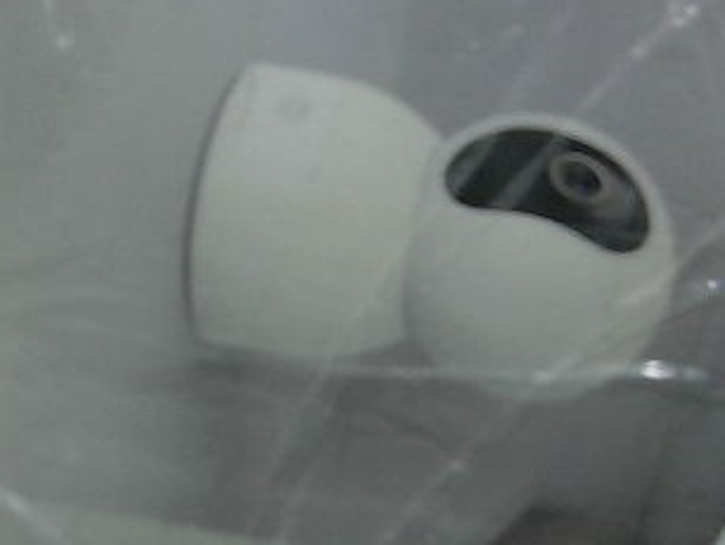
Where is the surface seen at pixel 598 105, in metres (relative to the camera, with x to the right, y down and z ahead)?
(0.022, -0.015, 0.104)

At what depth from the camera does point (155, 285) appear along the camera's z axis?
10.0cm

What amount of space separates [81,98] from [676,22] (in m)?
0.056

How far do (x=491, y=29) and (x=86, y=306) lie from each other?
0.046m

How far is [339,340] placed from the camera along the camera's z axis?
99mm

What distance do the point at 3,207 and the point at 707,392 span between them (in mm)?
66

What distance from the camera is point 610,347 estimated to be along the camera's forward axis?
100 mm

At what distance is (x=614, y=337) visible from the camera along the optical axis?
0.328ft

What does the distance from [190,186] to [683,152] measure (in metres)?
0.046

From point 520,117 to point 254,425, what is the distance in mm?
37

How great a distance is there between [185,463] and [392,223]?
0.028 meters

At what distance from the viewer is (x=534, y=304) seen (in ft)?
0.325

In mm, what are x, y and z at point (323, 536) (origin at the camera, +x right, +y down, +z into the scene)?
(-3, 24, 97)

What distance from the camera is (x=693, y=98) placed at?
0.105 m

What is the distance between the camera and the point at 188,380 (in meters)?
0.099

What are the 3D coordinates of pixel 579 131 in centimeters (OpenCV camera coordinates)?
(2.0, -1.3, 10.2)

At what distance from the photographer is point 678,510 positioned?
0.100 m

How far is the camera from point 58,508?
0.096 metres
